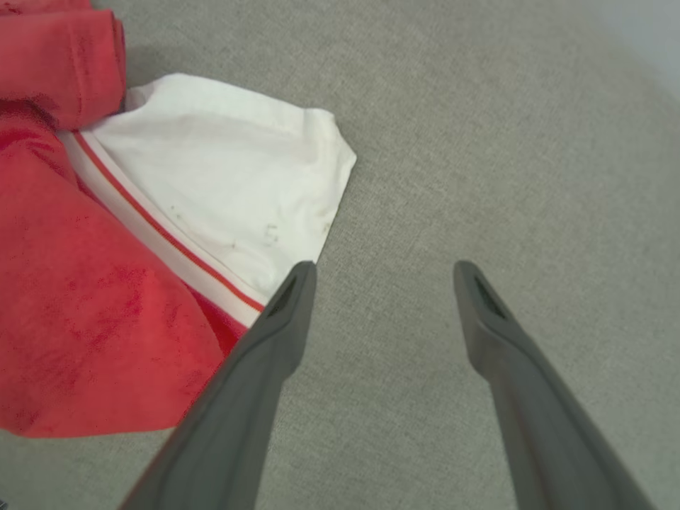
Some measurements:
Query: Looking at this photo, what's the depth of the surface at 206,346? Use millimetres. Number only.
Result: 165
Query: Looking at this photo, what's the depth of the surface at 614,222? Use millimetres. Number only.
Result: 234
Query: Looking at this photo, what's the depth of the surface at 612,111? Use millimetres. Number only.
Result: 245
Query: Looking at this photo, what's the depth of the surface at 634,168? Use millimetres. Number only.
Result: 242
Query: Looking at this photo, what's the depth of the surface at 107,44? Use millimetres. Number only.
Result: 160
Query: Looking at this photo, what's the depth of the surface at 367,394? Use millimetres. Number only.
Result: 205
